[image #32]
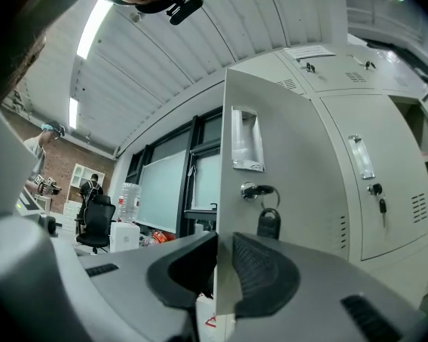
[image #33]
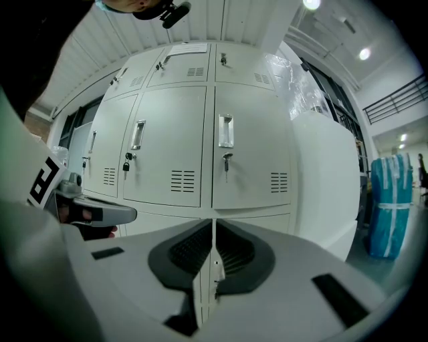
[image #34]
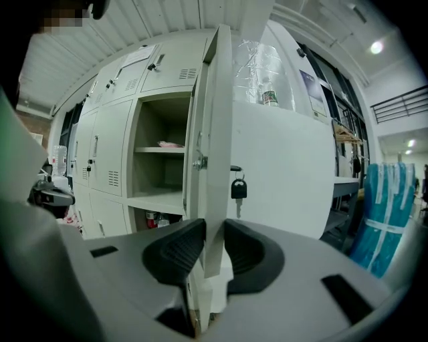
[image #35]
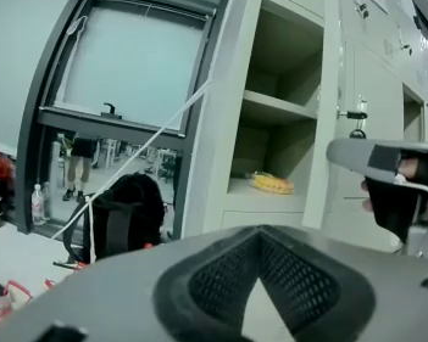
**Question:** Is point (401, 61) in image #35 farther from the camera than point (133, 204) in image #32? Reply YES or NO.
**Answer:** NO

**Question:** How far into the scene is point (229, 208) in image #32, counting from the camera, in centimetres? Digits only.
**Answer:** 12

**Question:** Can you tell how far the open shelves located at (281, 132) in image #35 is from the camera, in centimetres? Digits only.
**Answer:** 64

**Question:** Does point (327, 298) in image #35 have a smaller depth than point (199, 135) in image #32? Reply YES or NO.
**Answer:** YES

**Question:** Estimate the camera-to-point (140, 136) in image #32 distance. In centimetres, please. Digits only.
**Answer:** 243

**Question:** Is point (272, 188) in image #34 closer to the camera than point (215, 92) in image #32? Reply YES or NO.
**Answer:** YES

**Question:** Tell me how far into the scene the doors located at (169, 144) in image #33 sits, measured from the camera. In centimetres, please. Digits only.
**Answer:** 28

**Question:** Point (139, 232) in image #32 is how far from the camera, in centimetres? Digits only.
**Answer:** 105

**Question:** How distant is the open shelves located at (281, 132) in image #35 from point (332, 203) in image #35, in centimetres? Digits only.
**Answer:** 36

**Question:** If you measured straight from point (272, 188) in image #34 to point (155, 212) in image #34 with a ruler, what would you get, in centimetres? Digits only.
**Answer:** 55

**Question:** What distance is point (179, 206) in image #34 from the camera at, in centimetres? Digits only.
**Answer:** 32

